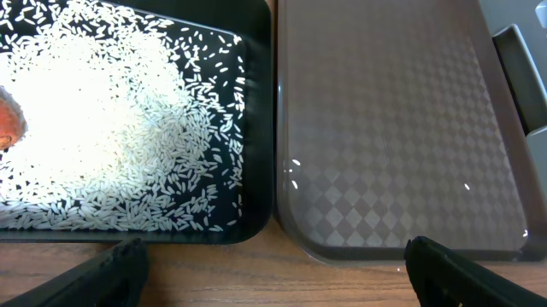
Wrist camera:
> Does the extended centerline of the gripper come within 2 in of the black tray near (242,17)? Reply YES or NO.
NO.
> Question for the scene: gripper goes 20 in ahead in its facing direction — is the black tray near (242,17) still beyond it? Reply YES or NO.
NO.
